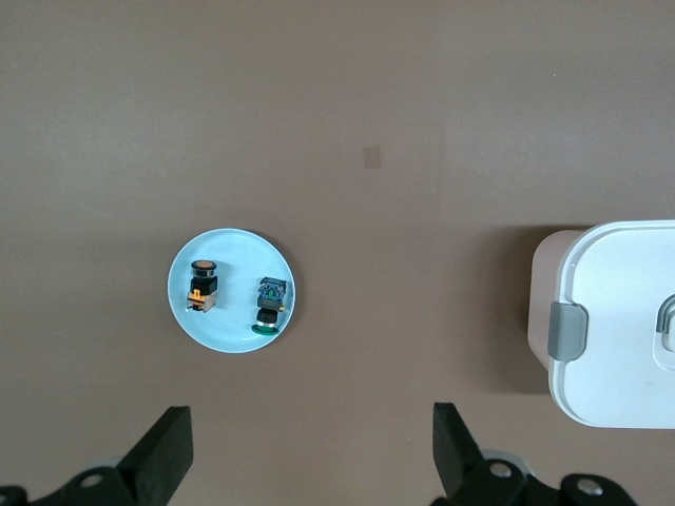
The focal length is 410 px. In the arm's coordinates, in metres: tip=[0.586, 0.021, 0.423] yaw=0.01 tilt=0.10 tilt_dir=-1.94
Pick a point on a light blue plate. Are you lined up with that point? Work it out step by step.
Light blue plate: pixel (245, 257)
Spot straight below the gripper: (345, 245)
Gap right in the image ≈ -0.144 m
Gap up in the image ≈ -0.015 m
Image right, in the arm's axes = (cos(yaw), sin(yaw)) = (cos(0.01), sin(0.01)) = (1.000, 0.010)
Image up, in the arm's axes = (-sin(yaw), cos(yaw)) = (-0.010, 1.000)
Move = gap right × image right + gap up × image up = -0.144 × (1.000, 0.010) + (-0.015) × (-0.010, 1.000) = (-0.144, -0.016) m
Target = tip + move = (0.586, 0.021) + (-0.144, -0.016) = (0.442, 0.005) m
Length of the move = √((-0.144)² + (-0.016)²) = 0.145 m
Lined up (within 0.02 m)? 0.145 ≥ 0.02, so no
